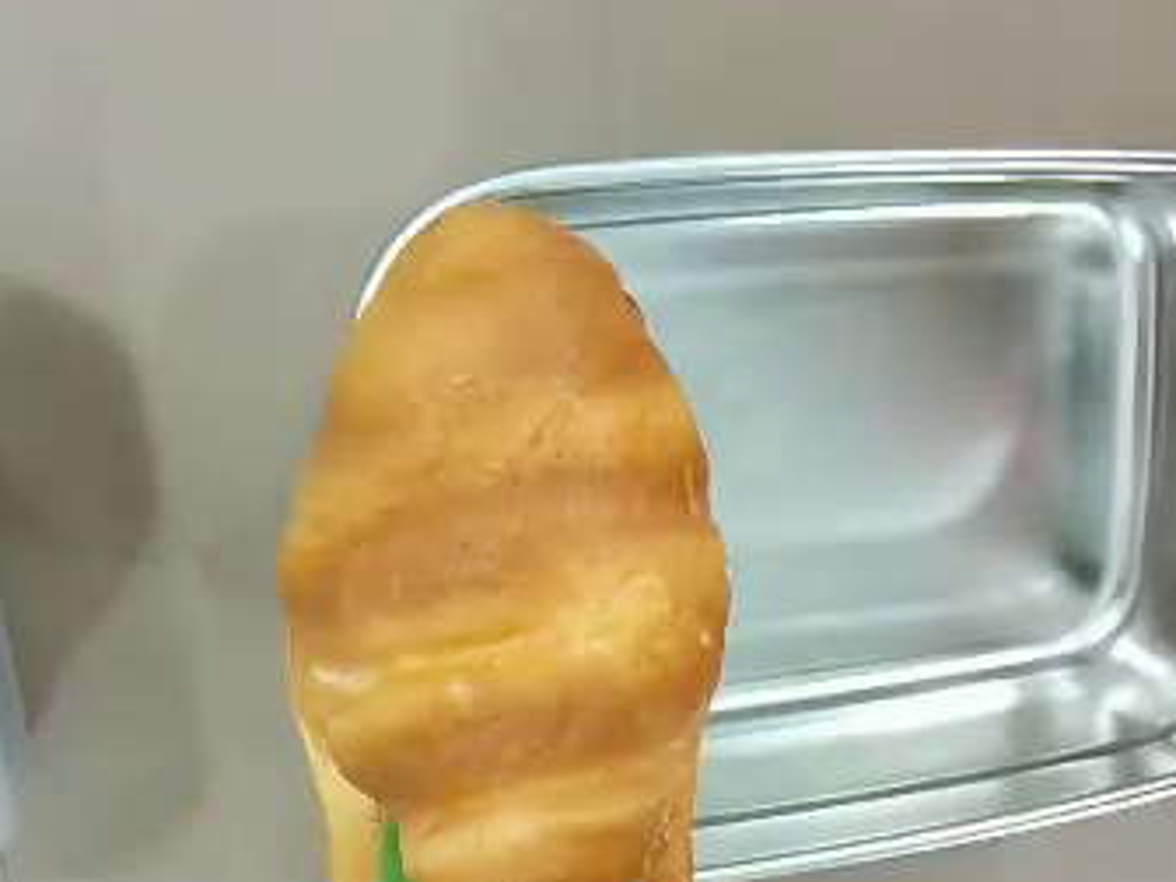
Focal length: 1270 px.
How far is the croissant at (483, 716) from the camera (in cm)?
12.6
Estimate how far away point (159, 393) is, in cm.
24.1
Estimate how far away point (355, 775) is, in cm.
12.2
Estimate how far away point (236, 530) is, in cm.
25.0
